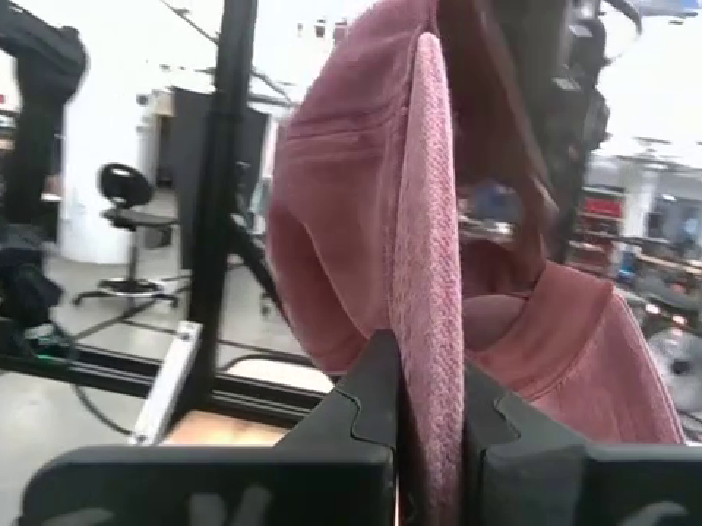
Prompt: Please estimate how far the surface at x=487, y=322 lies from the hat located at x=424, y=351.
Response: 10.3 cm

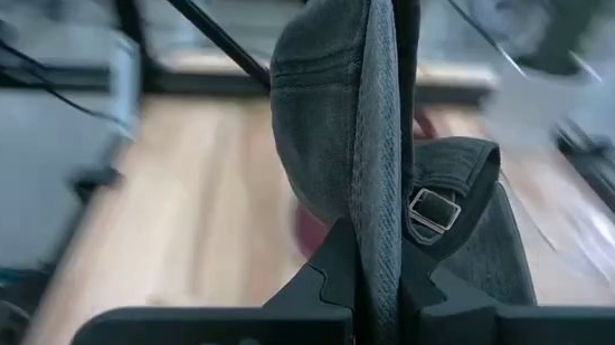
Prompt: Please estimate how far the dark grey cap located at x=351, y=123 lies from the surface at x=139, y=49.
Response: 58.1 cm

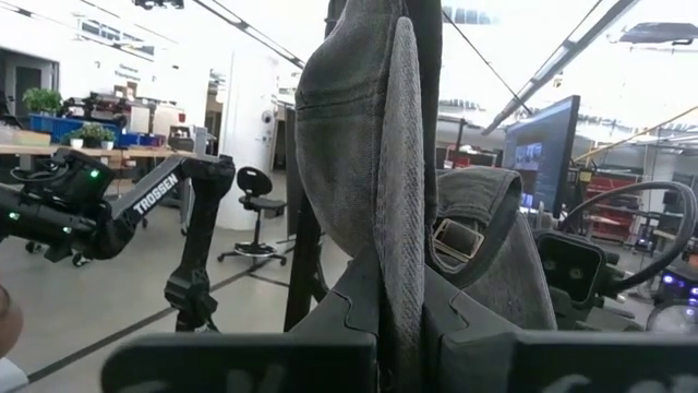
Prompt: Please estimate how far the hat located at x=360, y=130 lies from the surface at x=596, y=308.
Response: 22.3 cm

